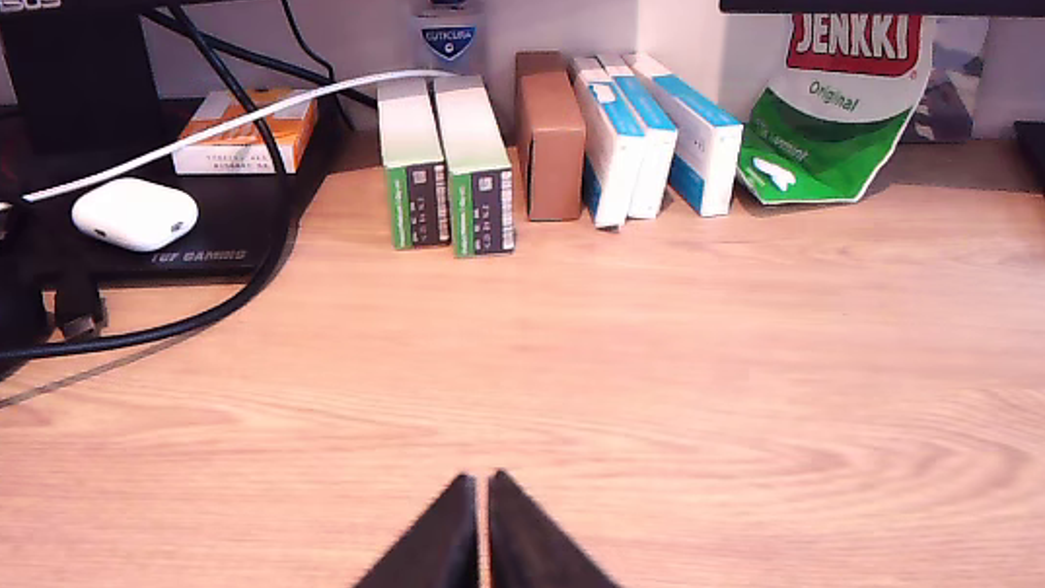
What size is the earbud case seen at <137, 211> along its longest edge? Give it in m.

It measures roughly 0.061 m.

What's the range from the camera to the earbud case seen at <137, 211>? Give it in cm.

About 44.4 cm from the camera.

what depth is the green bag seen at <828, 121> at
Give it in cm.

I'd estimate 52.4 cm.

